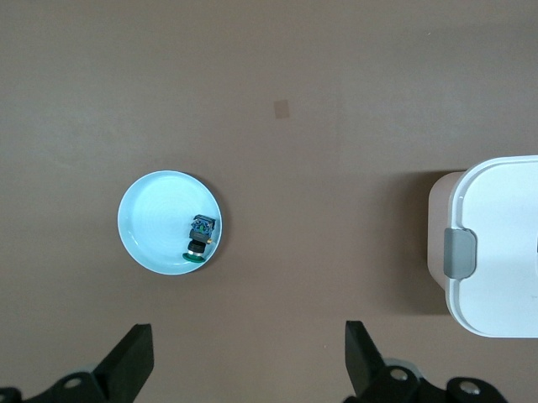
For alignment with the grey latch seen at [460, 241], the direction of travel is right.
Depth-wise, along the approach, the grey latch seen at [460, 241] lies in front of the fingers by 246 millimeters.
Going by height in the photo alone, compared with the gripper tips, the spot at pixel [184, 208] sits higher.
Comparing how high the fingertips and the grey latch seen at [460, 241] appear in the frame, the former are lower.
